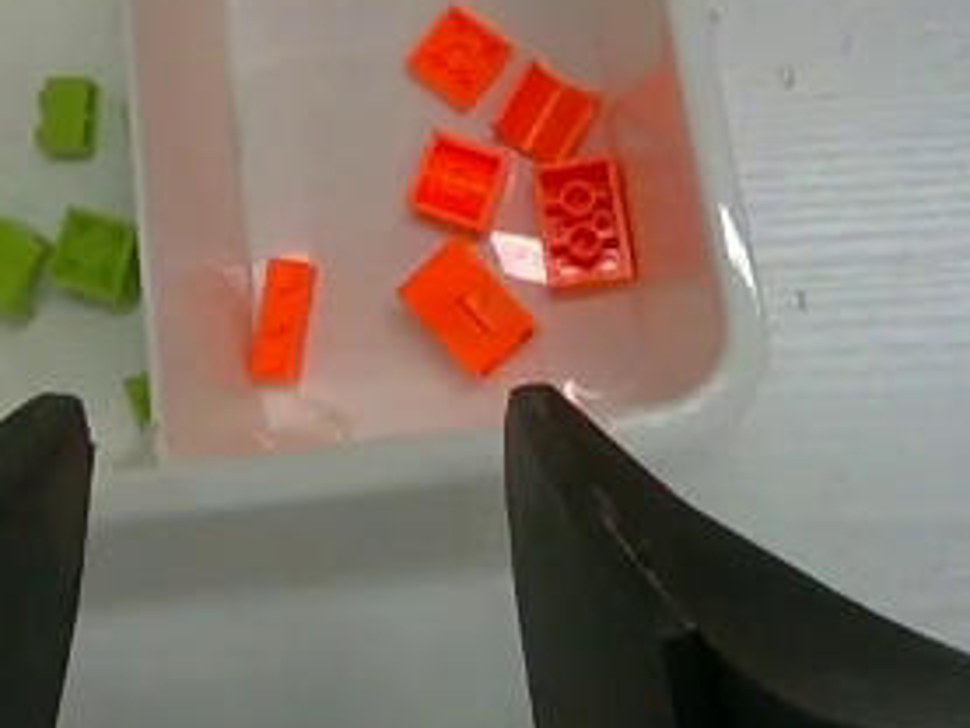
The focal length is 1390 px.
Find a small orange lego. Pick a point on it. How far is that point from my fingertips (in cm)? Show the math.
Where the fingertips would meet: at (294, 420), depth: about 14.9 cm
Small orange lego: at (551, 110), depth: about 27.5 cm
Ahead = object depth - fingertip depth = 27.5 - 14.9 = 12.6 cm
Right of the fingertips: about 4.7 cm
Down from the fingertips: about -4.5 cm
Total distance = sqrt(ahead^2 + right^2 + down^2) = sqrt(12.6^2 + 4.7^2 + (-4.5)^2) = 14.2 cm
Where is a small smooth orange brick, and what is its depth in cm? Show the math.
Location: (285, 299)
Opposite edges: (272, 383), (292, 255)
Apparent size = sqrt((292 - 272)^2 + (383 - 255)^2) = 130 px
Actual size: about 2.6 cm
Depth = focal length * actual size / apparent size = 1390 * 2.6 / 130 = 27.8 cm
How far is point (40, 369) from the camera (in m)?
0.29
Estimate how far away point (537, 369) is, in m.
0.27
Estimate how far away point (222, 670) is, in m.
0.28
